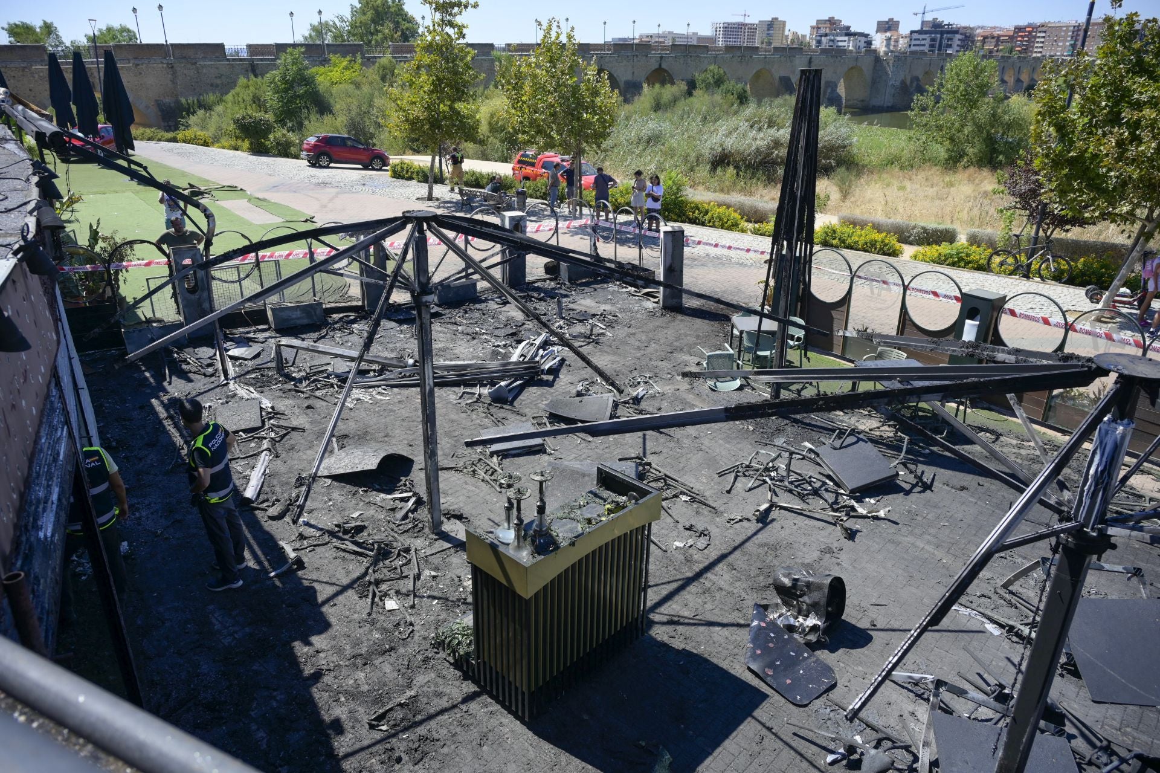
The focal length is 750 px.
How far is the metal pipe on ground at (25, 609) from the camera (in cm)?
294.5
